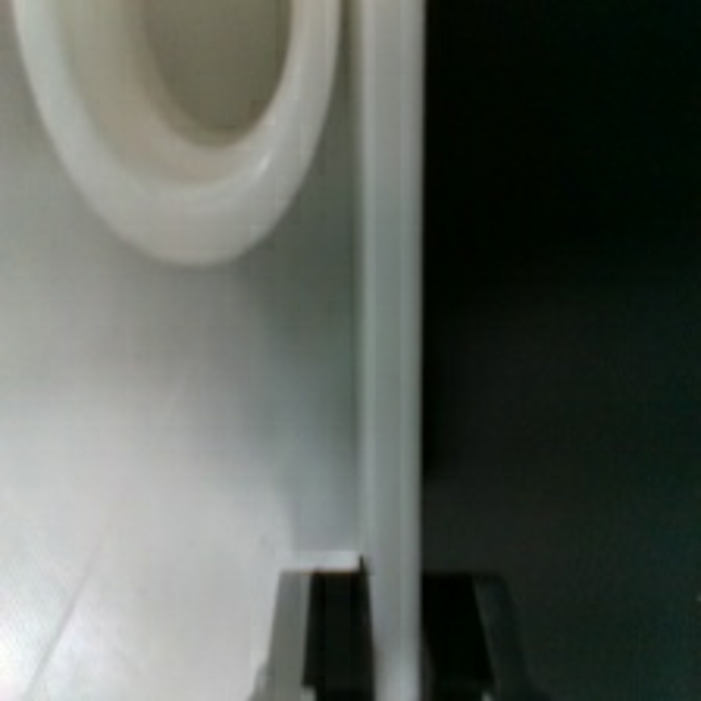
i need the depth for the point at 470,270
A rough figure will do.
Roughly 4 inches from the viewpoint.
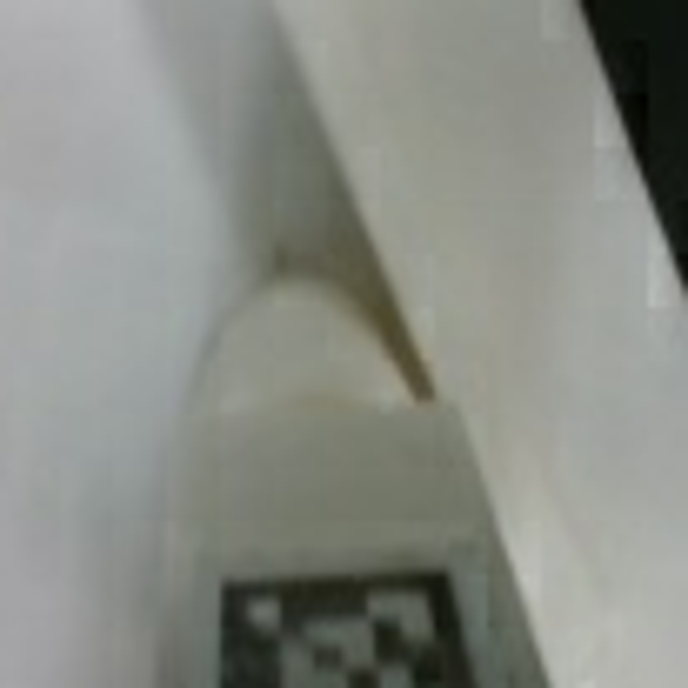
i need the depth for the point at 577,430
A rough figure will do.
Roughly 5 inches from the viewpoint.
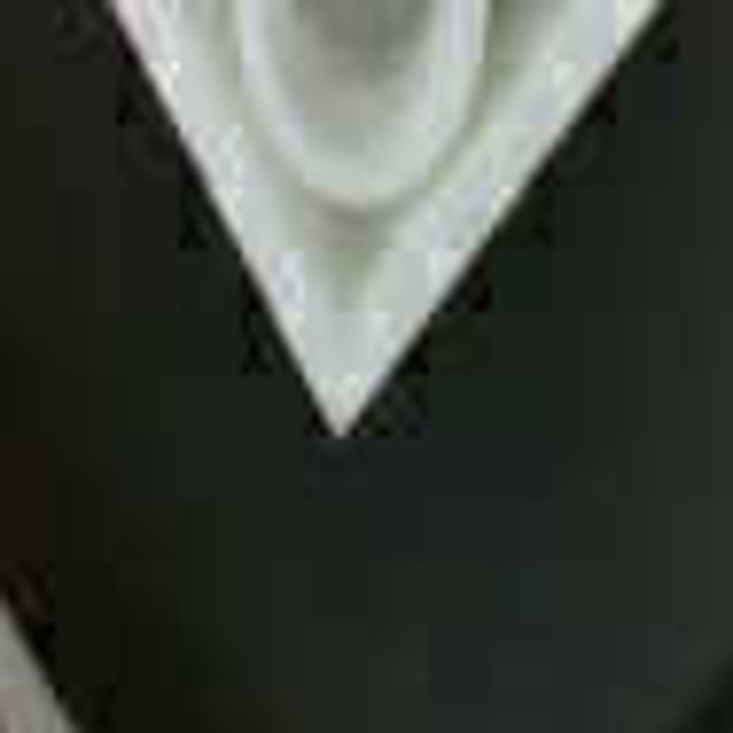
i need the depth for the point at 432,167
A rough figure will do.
Roughly 6 inches from the viewpoint.
